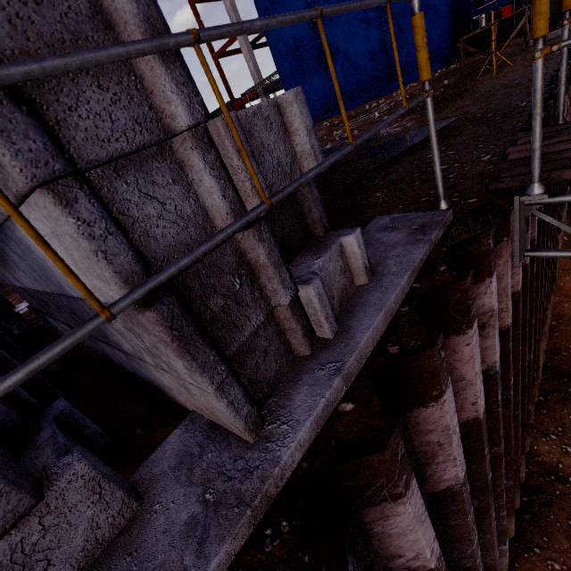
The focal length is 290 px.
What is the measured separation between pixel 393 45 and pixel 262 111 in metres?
0.89

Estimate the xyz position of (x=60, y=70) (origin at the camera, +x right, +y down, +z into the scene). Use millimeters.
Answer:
(-482, -459, 611)

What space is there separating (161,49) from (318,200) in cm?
109

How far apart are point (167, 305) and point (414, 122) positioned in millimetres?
6463

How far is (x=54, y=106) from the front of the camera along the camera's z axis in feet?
2.30

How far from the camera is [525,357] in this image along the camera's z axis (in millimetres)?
3818

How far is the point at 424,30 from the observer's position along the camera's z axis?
1.67 m

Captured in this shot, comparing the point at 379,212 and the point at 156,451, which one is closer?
the point at 156,451

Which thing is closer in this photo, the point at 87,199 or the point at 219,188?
the point at 87,199

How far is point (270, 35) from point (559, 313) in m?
23.0

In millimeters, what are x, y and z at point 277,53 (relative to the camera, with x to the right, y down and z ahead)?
(-590, -16179, 19875)

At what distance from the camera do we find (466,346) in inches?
68.1

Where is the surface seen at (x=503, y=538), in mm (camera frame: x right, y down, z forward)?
(3095, 3589, 4051)

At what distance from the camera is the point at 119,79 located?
806mm

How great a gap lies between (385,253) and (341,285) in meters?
0.53

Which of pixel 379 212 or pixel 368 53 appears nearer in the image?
pixel 379 212

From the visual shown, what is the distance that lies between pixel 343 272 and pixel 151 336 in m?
1.07

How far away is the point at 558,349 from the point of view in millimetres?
6469

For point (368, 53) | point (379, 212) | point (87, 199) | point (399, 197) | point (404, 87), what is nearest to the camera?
point (87, 199)

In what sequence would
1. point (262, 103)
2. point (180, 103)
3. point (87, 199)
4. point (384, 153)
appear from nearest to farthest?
1. point (87, 199)
2. point (180, 103)
3. point (262, 103)
4. point (384, 153)

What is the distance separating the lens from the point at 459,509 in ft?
6.55

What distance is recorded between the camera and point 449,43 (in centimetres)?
1426

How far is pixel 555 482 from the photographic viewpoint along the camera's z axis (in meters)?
5.25
